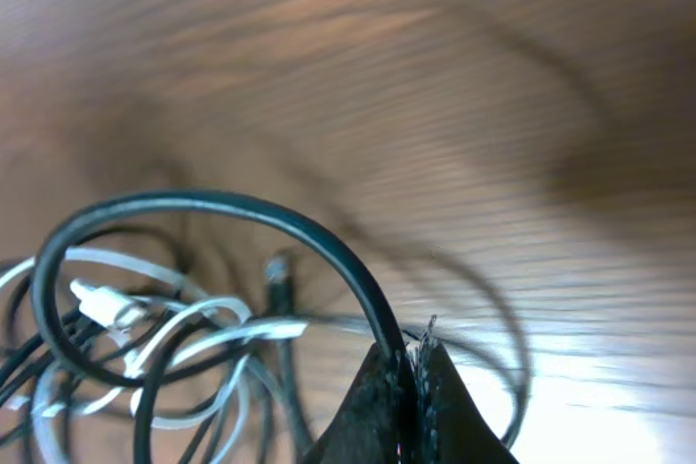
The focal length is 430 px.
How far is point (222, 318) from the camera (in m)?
0.24
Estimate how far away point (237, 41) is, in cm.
23.0
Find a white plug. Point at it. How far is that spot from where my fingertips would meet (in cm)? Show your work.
Where the fingertips would meet: at (397, 382), depth ≈ 9.5 cm
White plug: at (110, 307), depth ≈ 24.7 cm
Ahead = object depth - fingertip depth = 24.7 - 9.5 = 15.2 cm
Right of the fingertips ≈ -16.7 cm
Down from the fingertips ≈ 1.3 cm
Straight-line distance = sqrt(ahead^2 + right^2 + down^2) = sqrt(15.2^2 + (-16.7)^2 + 1.3^2) = 22.6 cm
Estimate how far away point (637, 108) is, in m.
0.15
